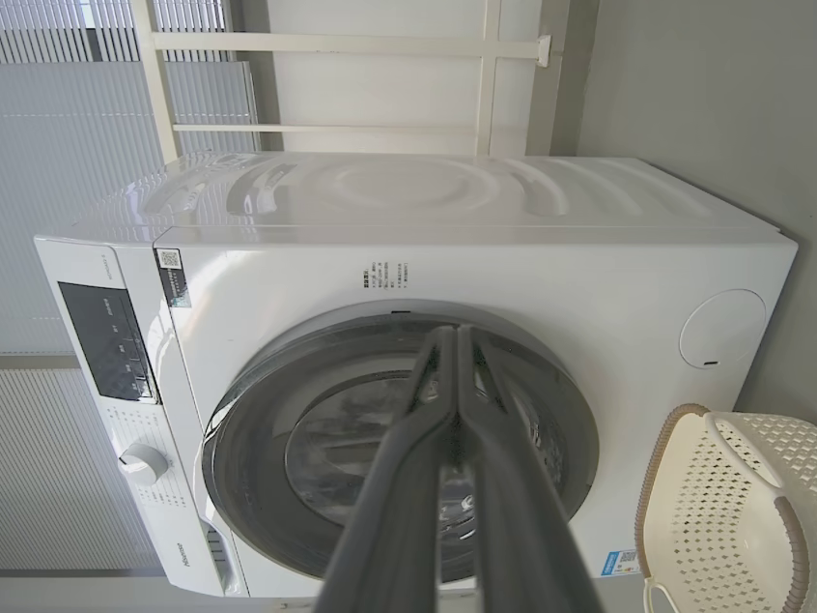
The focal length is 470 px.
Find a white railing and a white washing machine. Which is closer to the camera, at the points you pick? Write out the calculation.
White railing: pixel (487, 48), depth ≈ 112.1 cm
White washing machine: pixel (260, 277), depth ≈ 44.8 cm
Compare the depths: 44.8 < 112.1
Closer to the camera: white washing machine
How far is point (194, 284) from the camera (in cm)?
45.2
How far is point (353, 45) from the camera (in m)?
1.130
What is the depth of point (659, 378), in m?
0.521
